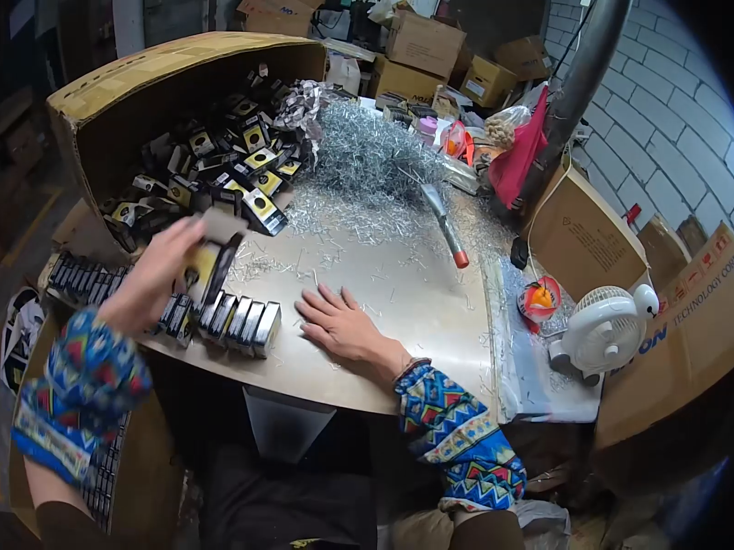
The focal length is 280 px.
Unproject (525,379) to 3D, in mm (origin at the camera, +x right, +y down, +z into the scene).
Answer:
(337, 213, 494)

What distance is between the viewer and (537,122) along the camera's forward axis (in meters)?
0.522

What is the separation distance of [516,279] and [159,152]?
0.919 m

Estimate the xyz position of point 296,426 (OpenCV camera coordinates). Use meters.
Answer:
(-0.107, 0.240, 0.389)

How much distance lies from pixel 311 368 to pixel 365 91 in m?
2.403

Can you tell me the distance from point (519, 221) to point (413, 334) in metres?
0.542

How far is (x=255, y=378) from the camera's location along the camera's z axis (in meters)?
0.380

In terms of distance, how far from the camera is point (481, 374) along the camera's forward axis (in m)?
0.478

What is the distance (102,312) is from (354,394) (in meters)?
0.355

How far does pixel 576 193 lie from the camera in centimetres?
60.5

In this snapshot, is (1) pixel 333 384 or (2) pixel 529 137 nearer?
(1) pixel 333 384

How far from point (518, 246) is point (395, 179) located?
0.383m

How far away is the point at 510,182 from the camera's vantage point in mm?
622

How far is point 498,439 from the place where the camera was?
294 millimetres

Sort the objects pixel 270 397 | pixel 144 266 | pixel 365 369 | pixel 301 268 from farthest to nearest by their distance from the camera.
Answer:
pixel 301 268 > pixel 365 369 > pixel 270 397 > pixel 144 266

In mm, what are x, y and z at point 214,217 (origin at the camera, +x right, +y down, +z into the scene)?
(-163, -63, 266)

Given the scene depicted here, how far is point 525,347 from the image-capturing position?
543 millimetres

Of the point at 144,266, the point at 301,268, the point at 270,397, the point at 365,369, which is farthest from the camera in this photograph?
the point at 301,268

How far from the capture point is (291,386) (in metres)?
0.385

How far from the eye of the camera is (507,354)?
0.520 m

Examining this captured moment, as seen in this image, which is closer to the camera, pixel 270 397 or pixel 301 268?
pixel 270 397

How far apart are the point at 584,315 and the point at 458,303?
0.303 meters

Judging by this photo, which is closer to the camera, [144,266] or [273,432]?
[144,266]
